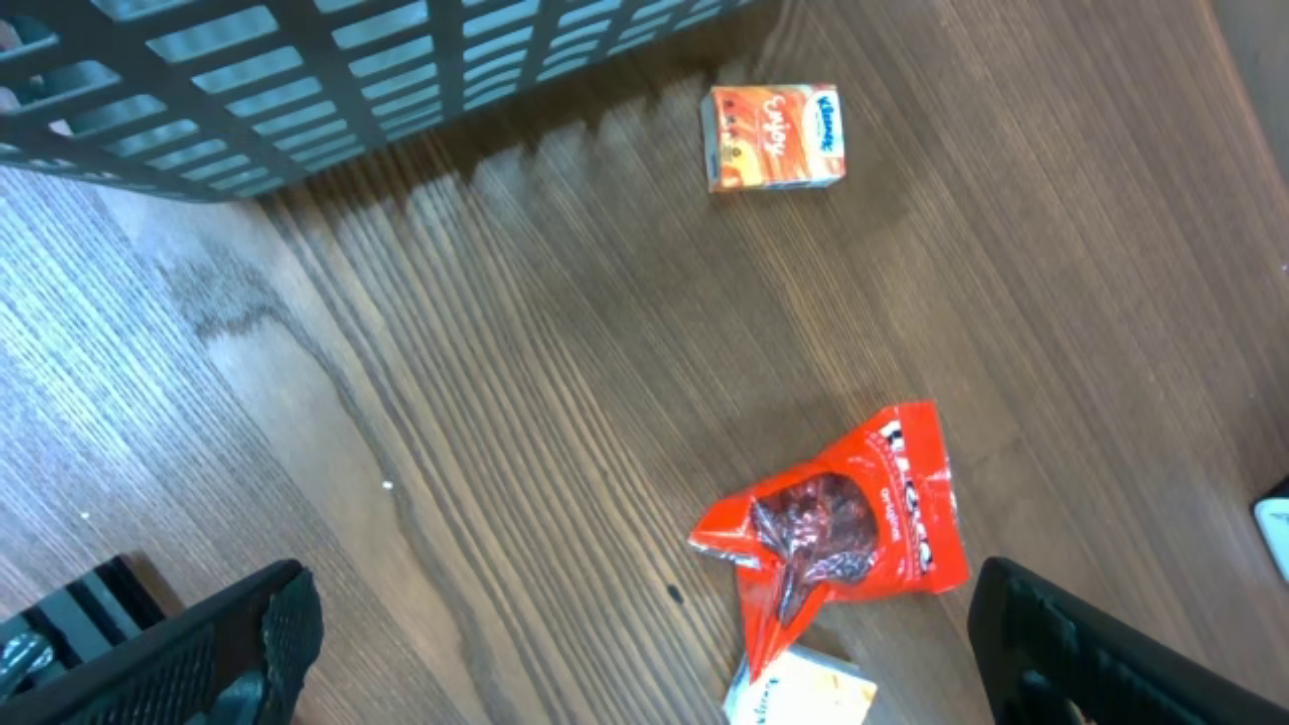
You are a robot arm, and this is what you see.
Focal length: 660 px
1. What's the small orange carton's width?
about 5.3 cm
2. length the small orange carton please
about 7.8 cm
